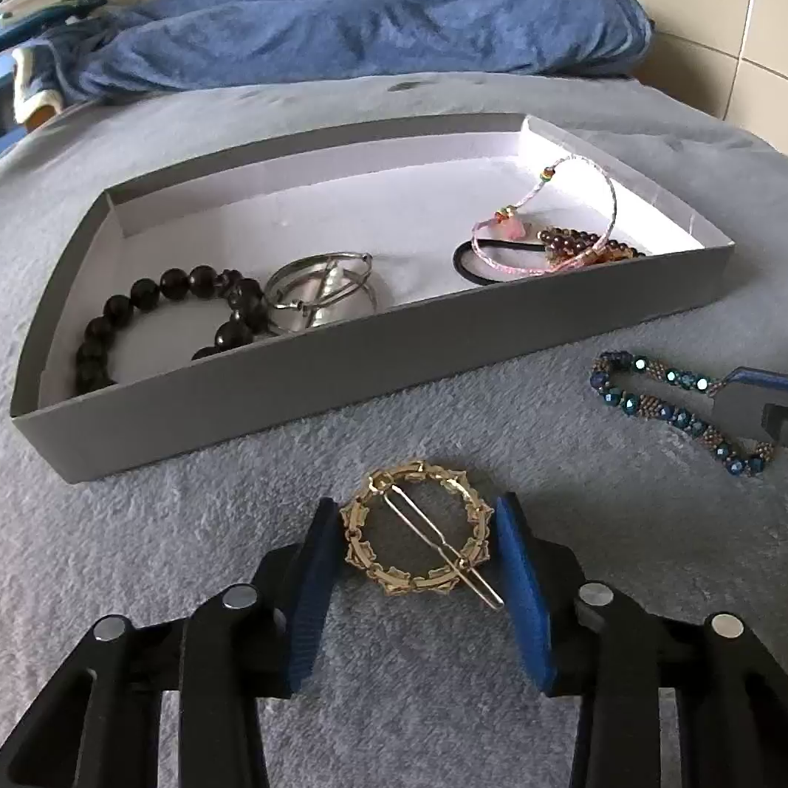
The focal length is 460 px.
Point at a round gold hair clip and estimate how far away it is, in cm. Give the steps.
Position in the image: (381, 485)
Endpoints: (348, 545), (488, 531)
Size in the image = √((488 - 348)² + (545 - 531)²) = 141 px
Real size ≈ 3.6 cm
Distance from the camera = focal length × real size / size in the image = 460 × 3.6 / 141 = 11.7 cm
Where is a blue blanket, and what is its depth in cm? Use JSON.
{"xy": [397, 32], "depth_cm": 67.5}
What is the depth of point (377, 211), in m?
0.232
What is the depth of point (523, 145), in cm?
28.9
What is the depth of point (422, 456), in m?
0.133
